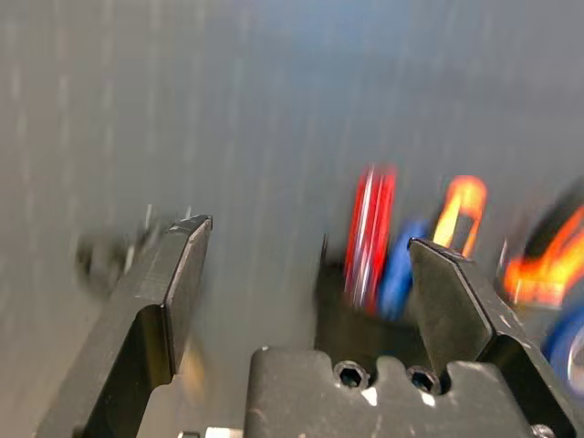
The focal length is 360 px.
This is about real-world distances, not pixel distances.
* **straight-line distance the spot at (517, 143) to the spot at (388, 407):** 9.6 inches
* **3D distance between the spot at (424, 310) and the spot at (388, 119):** 5.9 inches
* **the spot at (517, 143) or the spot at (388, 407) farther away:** the spot at (517, 143)
